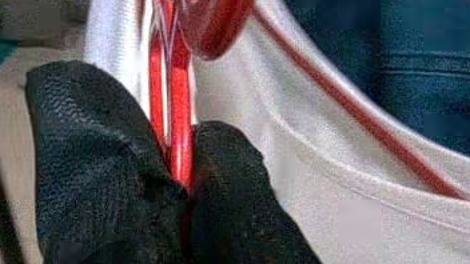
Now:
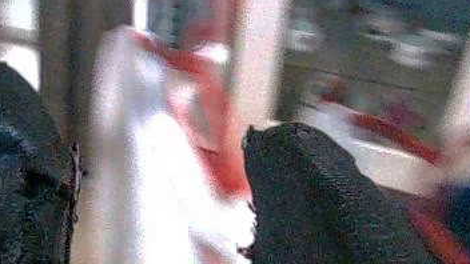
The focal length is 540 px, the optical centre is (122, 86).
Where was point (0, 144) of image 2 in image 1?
on the gripper
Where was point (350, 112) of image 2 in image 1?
out of view
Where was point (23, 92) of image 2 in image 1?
on the gripper
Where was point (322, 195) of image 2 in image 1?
on the gripper
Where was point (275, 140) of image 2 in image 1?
on the gripper
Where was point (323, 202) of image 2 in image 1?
on the gripper
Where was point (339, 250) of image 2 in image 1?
on the gripper
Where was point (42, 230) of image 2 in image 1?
on the gripper
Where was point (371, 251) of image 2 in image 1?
on the gripper
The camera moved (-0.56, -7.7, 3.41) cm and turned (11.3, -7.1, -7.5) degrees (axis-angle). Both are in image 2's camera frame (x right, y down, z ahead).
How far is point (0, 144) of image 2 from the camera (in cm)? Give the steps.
In image 1: it moves with the camera, so can't triangulate
Depth by eye ≈ 7.7 cm
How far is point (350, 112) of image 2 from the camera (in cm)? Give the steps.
In image 1: out of view, so can't triangulate
Depth by eye ≈ 82.9 cm
